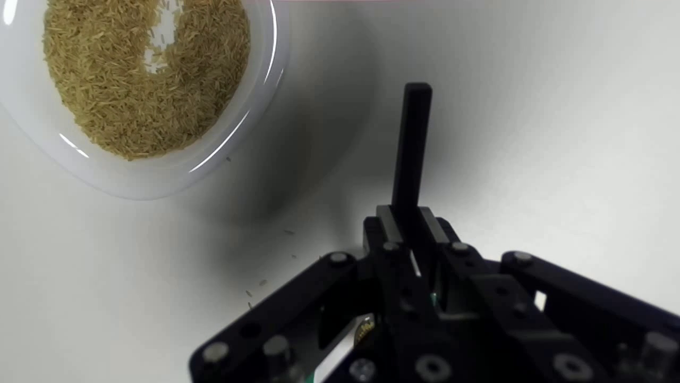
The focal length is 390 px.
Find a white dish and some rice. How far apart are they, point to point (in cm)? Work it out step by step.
White dish: pixel (150, 178), depth ≈ 28.6 cm
Rice: pixel (145, 112), depth ≈ 28.8 cm
Difference across the image ≈ 5.0 cm
Depth difference = 28.8 - 28.6 = 0.2 cm
Distance = √(difference across the image² + depth difference²) = √(5.0² + 0.2²) = 5.0 cm
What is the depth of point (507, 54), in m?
0.279
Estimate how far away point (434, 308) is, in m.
0.093
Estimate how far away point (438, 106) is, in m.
0.287
